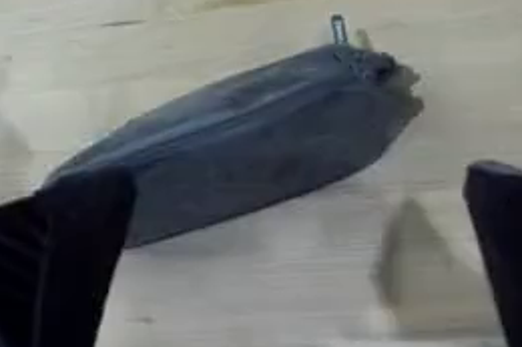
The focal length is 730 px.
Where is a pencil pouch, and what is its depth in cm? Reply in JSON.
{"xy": [270, 133], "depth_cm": 39.7}
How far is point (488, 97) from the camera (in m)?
0.45
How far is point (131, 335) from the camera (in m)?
0.49
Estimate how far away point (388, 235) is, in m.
0.46
